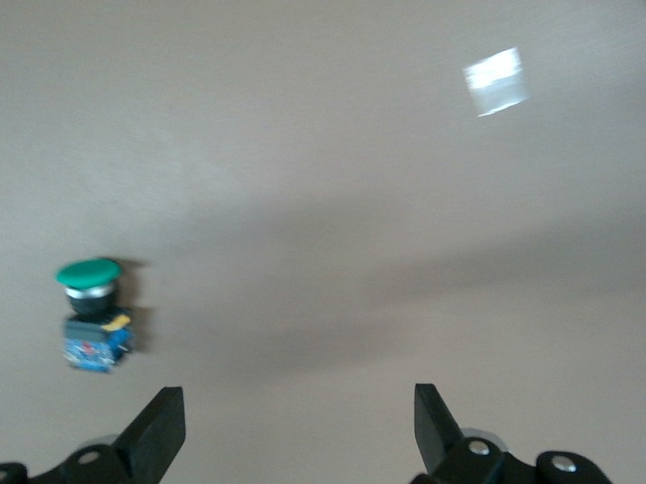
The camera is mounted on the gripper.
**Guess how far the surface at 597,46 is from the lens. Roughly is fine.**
21 centimeters.

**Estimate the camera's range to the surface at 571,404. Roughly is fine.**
26 centimeters.

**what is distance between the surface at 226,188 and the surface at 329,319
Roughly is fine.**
11 centimeters.

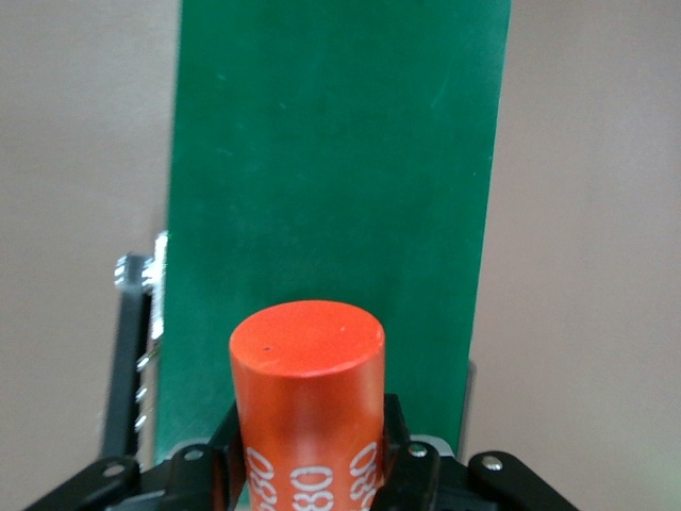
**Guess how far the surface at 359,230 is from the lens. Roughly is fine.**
19 centimeters.

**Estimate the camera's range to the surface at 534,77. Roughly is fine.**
28 centimeters.

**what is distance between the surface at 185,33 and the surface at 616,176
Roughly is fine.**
29 centimeters.

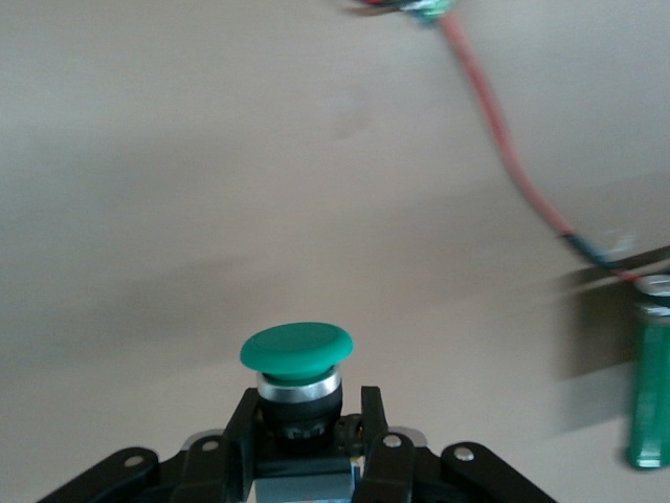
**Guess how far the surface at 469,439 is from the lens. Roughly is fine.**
39 centimeters.

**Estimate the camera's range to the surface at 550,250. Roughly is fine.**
33 centimeters.

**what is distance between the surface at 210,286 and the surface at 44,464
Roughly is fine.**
20 centimeters.

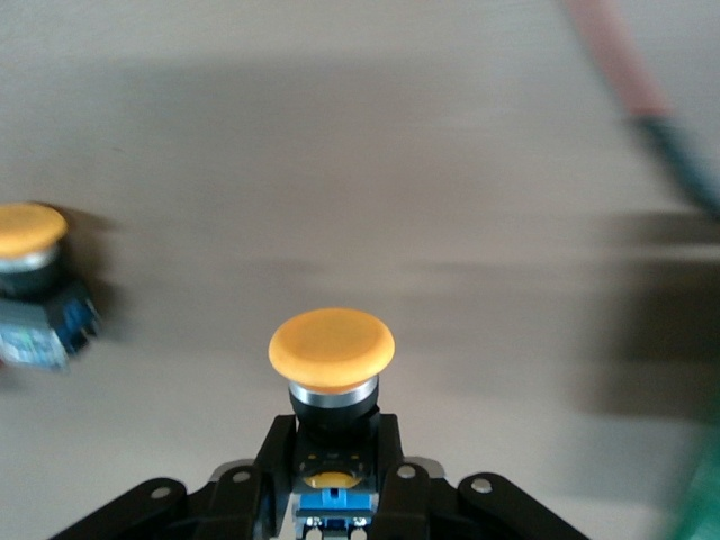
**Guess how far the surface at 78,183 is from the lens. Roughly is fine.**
21 centimeters.

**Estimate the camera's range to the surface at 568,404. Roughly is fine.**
24 centimeters.

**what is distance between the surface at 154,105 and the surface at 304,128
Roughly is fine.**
7 centimeters.

